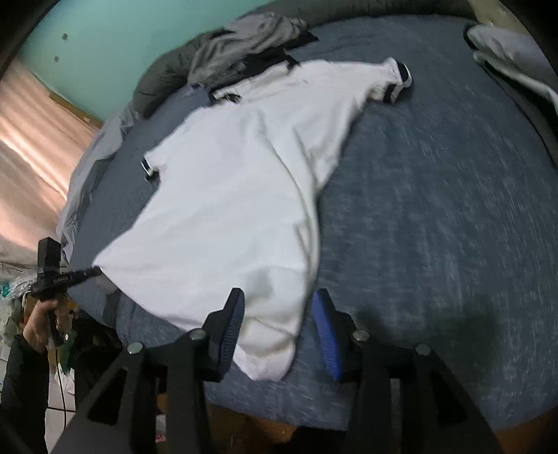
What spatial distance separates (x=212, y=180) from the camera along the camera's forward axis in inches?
12.04

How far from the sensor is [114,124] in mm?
918

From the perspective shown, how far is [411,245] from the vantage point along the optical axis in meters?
0.150

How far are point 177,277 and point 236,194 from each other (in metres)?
0.132

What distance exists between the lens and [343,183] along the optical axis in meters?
0.208

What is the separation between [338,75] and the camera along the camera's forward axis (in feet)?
0.888

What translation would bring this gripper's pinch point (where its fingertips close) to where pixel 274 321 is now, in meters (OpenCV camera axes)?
(-0.004, 0.034, 0.046)

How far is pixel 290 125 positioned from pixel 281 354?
0.283m

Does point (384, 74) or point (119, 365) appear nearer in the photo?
point (119, 365)

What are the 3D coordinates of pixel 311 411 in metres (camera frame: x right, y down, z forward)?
(0.028, 0.140, 0.131)

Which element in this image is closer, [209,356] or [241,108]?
[209,356]

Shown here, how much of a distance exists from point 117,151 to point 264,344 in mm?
1258

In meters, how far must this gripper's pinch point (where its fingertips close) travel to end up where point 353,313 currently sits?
0.066

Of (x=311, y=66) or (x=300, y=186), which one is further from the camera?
(x=311, y=66)

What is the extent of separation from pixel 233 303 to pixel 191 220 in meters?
0.224

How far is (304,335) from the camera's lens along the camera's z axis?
164mm

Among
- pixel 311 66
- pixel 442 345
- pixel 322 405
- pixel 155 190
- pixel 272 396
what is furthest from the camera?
pixel 155 190

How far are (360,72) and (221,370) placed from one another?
397 millimetres

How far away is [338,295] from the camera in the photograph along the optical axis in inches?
6.50

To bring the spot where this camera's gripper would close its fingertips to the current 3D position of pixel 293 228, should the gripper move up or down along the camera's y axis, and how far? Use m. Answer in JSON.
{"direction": "up", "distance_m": 0.046}

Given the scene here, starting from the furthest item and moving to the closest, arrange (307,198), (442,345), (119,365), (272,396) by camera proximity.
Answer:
1. (307,198)
2. (272,396)
3. (442,345)
4. (119,365)

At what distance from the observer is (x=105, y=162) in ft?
2.693

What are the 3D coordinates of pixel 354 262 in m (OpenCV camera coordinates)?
(0.064, 0.020, 0.170)

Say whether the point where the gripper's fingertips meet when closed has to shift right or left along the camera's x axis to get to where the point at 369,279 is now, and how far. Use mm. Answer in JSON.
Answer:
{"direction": "right", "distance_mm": 72}

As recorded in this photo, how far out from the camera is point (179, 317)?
22.0 cm

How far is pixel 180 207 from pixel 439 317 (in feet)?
1.178

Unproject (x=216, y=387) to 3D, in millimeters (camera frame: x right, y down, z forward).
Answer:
(-63, 152, 174)
